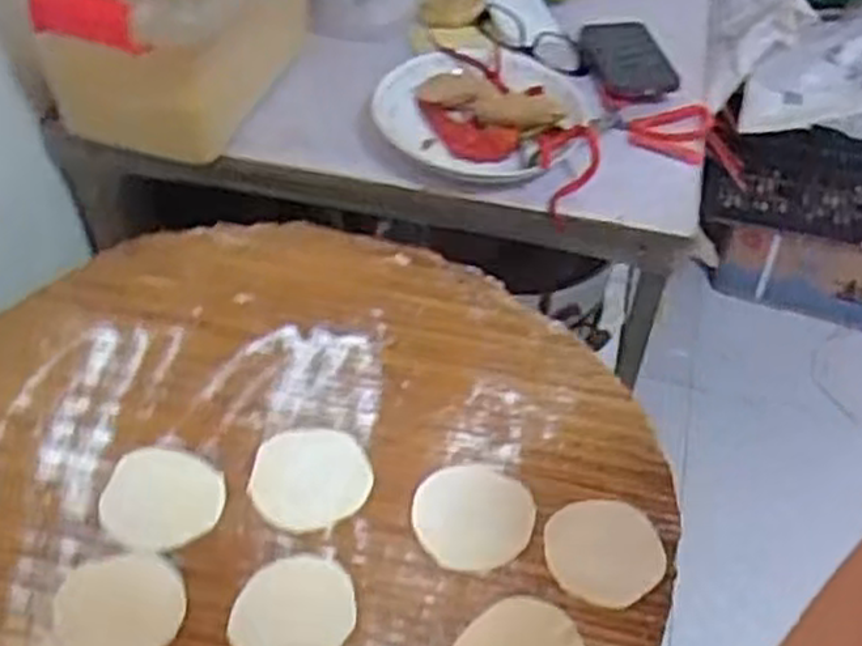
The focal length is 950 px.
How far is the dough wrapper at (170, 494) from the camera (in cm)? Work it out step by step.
Endpoints: (99, 500), (225, 500)
Real size ≈ 7.3 cm
Size in pixels = 225 - 99 = 126 px
Depth = focal length * real size / size in pixels = 950 * 7.3 / 126 = 55.0 cm
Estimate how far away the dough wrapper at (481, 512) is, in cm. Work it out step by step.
Endpoints: (411, 519), (536, 519)
Real size ≈ 7.3 cm
Size in pixels = 536 - 411 = 125 px
Depth = focal length * real size / size in pixels = 950 * 7.3 / 125 = 55.5 cm
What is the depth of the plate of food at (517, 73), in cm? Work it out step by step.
Endpoints: (368, 108), (593, 118)
Real size ≈ 21.3 cm
Size in pixels = sqrt((593 - 368)^2 + (118 - 108)^2) = 225 px
Depth = focal length * real size / size in pixels = 950 * 21.3 / 225 = 89.9 cm
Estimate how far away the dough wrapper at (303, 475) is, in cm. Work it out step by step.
Endpoints: (248, 481), (374, 481)
Real size ≈ 7.5 cm
Size in pixels = 374 - 248 = 126 px
Depth = focal length * real size / size in pixels = 950 * 7.5 / 126 = 56.5 cm
